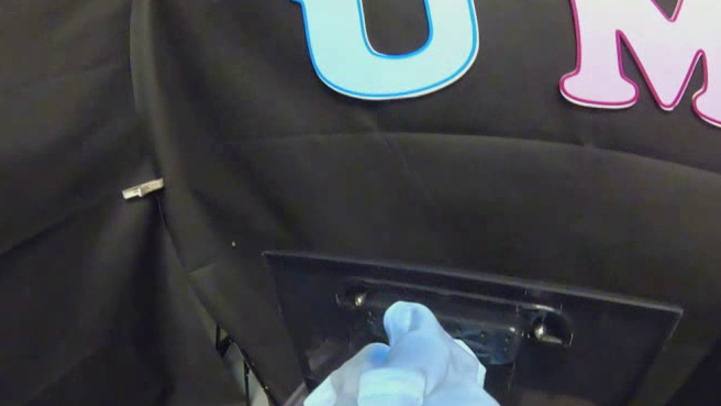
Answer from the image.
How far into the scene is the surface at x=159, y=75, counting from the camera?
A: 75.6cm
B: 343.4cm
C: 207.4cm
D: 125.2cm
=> A
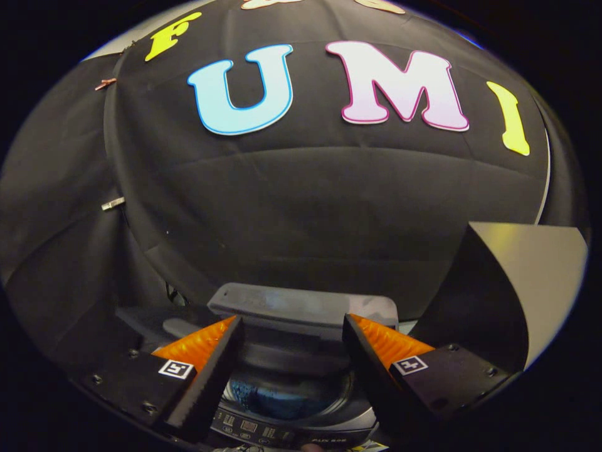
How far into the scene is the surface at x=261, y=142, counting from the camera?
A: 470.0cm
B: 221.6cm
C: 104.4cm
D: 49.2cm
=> D
